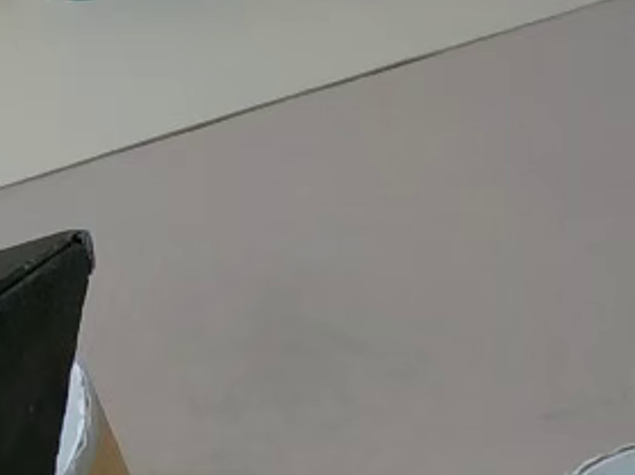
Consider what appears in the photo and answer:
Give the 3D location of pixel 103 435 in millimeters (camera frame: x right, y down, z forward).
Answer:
(-39, 36, 164)

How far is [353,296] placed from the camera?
29.0 centimetres

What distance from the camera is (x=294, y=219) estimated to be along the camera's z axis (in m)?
0.319

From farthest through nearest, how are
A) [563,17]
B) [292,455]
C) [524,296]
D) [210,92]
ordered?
[563,17] → [210,92] → [524,296] → [292,455]

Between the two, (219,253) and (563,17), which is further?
(563,17)

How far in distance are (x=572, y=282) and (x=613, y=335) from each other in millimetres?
24

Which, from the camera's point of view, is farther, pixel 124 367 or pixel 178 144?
pixel 178 144

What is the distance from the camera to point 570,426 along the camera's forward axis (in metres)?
0.254

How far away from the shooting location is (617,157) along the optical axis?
351mm

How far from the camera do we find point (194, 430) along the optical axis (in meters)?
0.249

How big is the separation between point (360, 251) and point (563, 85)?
0.470 feet

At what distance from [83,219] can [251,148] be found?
72 mm

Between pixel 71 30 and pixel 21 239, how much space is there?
145 millimetres

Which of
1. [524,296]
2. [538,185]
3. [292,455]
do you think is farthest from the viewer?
[538,185]

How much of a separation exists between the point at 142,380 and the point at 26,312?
184mm

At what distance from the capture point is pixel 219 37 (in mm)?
413

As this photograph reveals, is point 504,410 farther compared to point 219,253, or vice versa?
point 219,253

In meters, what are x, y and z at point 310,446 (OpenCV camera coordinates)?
(-0.002, 0.057, 0.246)

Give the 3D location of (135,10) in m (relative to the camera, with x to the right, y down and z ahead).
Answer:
(-0.088, -0.110, 0.431)

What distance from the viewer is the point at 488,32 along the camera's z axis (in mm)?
422

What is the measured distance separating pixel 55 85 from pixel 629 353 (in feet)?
0.825

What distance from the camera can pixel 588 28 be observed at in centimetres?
42.7

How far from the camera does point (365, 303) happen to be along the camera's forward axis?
28.9cm
